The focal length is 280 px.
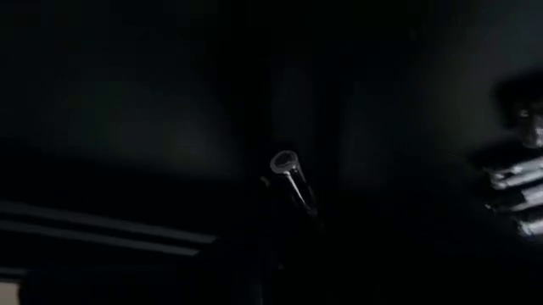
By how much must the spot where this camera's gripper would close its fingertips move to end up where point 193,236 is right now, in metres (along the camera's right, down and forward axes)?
(-0.047, 0.019, 0.016)

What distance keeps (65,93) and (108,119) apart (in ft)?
0.04

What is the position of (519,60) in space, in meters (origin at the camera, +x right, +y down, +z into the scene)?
(0.069, -0.026, 0.076)

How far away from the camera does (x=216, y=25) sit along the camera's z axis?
0.07 meters

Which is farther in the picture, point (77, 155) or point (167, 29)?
point (77, 155)

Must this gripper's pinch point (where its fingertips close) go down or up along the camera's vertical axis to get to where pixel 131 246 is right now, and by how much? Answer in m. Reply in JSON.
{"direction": "down", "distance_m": 0.024}

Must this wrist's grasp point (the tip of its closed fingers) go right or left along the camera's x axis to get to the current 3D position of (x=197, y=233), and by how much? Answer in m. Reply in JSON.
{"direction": "left", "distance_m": 0.046}

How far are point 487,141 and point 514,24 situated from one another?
0.04 m

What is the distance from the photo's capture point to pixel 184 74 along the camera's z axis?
79 millimetres

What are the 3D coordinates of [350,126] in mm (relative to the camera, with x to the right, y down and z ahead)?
(26, -9, 92)

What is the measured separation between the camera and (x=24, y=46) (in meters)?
0.07

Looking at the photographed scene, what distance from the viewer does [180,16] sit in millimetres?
68

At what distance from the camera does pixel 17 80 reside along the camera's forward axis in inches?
3.14

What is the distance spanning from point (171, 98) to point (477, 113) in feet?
0.32

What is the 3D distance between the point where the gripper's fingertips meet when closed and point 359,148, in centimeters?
3.0

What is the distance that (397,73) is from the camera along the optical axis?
7.9 cm

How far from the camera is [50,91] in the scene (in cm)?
8.2

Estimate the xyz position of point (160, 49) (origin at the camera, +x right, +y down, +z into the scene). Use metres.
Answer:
(-0.030, -0.028, 0.074)

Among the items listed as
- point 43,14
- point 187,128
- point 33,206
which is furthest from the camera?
point 33,206

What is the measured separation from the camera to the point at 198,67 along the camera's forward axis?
0.08m

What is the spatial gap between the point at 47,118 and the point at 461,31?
12.5 cm

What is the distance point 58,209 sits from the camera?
119 millimetres

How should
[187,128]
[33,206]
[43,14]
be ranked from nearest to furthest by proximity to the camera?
[43,14] → [187,128] → [33,206]

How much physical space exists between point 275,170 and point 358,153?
0.103 feet

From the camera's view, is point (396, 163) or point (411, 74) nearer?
point (411, 74)

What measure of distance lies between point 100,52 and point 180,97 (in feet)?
0.08

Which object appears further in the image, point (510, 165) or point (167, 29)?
point (510, 165)
